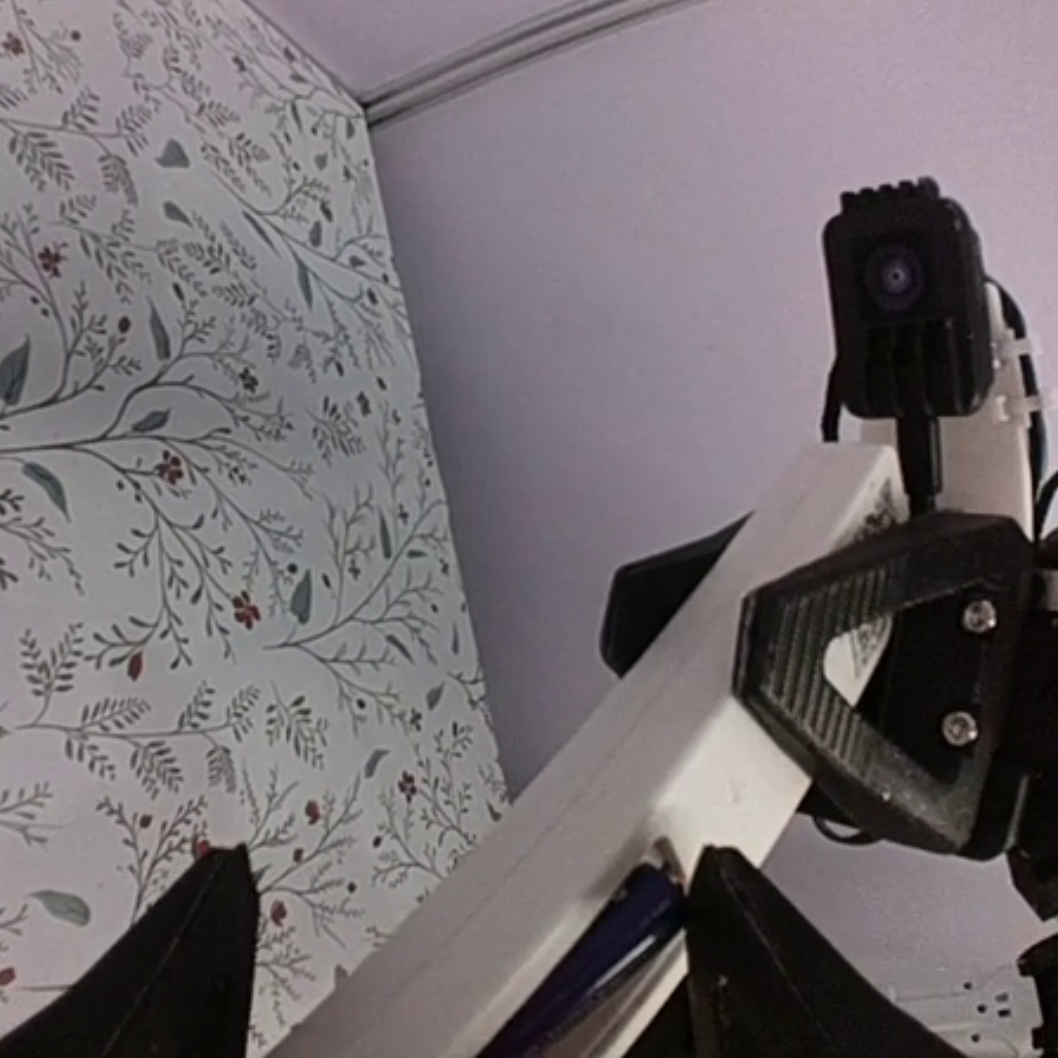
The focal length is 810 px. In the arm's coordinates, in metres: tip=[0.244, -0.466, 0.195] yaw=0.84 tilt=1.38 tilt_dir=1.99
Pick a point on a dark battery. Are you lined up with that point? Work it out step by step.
Dark battery: pixel (600, 964)
Where the gripper would land, going straight down: (472, 897)
Offset right in the image ≈ 0.004 m
Offset up in the image ≈ -0.010 m
Image right, in the arm's axes = (cos(yaw), sin(yaw)) = (cos(0.84), sin(0.84)) = (0.667, 0.745)
Image up, in the arm's axes = (-sin(yaw), cos(yaw)) = (-0.745, 0.667)
Move = offset right × image right + offset up × image up = 0.004 × (0.667, 0.745) + (-0.010) × (-0.745, 0.667) = (0.010, -0.004) m
New position = tip + move = (0.244, -0.466) + (0.010, -0.004) = (0.254, -0.470) m
Length of the move = √(0.010² + (-0.004)²) = 0.011 m
Lined up (within 0.02 m)? 0.011 < 0.02, so yes
